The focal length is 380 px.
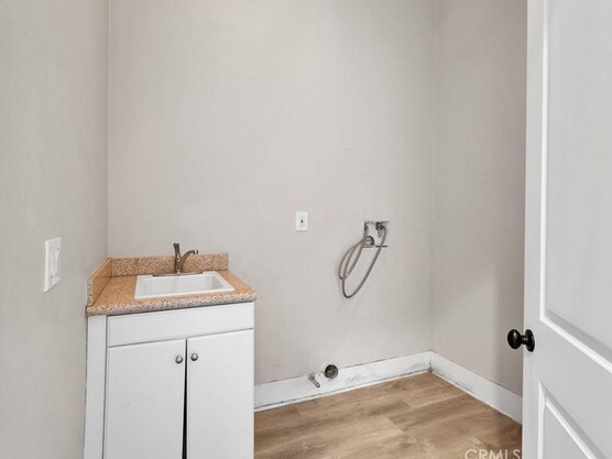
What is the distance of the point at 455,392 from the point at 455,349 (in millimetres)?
276

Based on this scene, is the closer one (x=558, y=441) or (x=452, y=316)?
(x=558, y=441)

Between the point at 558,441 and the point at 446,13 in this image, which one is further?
the point at 446,13

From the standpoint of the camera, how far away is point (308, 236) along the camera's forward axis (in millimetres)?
2362

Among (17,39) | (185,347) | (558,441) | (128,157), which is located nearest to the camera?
(17,39)

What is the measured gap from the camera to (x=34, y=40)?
807 mm

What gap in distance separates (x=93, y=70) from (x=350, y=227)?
1.61m

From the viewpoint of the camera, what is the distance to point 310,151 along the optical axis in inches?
92.7

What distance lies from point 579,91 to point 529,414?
0.80 metres

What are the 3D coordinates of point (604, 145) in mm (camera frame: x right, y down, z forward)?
(522, -146, 646)

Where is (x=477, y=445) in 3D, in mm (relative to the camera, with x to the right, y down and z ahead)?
(849, 1069, 1846)

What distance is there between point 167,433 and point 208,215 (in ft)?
3.55

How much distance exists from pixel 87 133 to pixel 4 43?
821 mm

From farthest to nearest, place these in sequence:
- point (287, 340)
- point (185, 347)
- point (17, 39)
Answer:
point (287, 340) > point (185, 347) > point (17, 39)

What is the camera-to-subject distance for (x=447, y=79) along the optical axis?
8.56ft

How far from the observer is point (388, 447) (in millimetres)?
1835

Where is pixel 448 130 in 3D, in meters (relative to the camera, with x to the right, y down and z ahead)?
(0.99, -0.69, 2.60)

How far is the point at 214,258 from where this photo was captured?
6.97 feet

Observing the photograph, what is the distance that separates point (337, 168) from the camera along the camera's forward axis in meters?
2.43

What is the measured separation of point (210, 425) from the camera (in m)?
1.57

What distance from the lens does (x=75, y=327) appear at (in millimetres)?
1233

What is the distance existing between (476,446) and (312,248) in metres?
1.35

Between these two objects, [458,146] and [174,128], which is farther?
[458,146]
